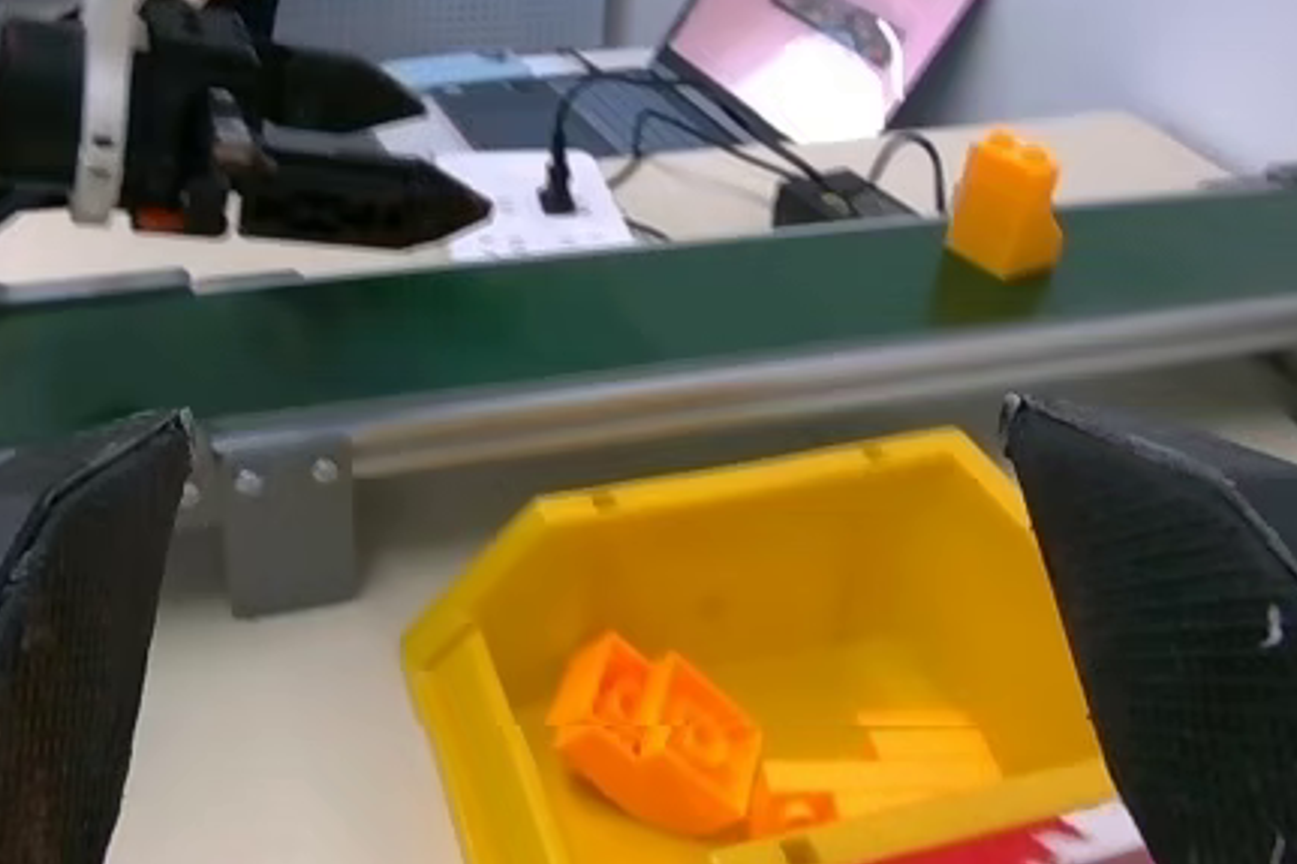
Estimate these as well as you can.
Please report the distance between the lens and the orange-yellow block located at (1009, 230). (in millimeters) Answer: Looks like 447 millimeters.
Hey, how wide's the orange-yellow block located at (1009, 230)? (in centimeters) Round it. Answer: That'd be about 4 centimeters.
